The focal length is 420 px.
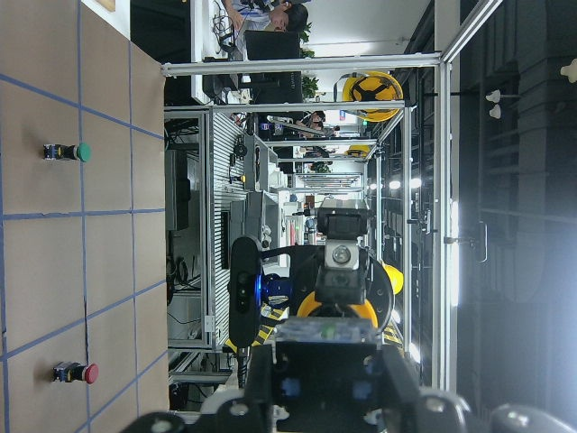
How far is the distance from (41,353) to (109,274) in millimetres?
283

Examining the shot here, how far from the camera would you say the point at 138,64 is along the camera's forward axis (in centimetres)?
123.3

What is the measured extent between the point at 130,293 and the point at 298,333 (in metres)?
1.148

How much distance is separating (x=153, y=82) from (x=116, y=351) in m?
0.823

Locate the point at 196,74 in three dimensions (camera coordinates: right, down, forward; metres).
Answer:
(-0.320, -0.485, 1.409)

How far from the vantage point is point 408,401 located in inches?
4.28

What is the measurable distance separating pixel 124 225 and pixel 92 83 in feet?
1.236

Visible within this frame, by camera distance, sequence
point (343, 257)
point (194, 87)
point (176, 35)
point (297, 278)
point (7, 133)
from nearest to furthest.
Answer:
point (343, 257) → point (297, 278) → point (7, 133) → point (194, 87) → point (176, 35)

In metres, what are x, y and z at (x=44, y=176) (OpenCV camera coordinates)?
(-0.485, -0.082, 0.821)

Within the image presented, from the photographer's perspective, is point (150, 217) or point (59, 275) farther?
point (150, 217)

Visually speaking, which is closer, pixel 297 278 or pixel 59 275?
pixel 297 278

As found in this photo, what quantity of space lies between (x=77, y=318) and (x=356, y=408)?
97.1cm

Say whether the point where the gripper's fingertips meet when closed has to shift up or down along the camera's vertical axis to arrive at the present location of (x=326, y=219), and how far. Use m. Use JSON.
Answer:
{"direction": "up", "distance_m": 0.057}

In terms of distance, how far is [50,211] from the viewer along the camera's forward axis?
0.840 m

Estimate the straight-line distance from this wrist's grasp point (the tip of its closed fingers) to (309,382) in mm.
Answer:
34

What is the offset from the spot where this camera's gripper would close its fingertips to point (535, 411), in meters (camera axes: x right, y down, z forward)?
(0.046, -0.011, -0.061)

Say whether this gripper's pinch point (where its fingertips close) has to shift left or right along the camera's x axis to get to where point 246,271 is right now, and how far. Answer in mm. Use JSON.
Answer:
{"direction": "left", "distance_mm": 47}

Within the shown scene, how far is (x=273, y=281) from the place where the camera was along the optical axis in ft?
1.066

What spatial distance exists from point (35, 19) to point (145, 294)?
0.783 metres

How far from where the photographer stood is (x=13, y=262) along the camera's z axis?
29.13 inches

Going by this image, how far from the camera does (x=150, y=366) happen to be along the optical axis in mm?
1307

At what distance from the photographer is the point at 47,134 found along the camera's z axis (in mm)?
830

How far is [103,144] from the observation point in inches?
40.88

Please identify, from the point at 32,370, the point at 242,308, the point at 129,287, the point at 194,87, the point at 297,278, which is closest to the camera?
the point at 297,278

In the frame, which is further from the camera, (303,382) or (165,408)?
(165,408)

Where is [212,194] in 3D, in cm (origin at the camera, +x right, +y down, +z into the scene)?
(-39.3, -11.9, 209.0)

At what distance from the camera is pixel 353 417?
107 millimetres
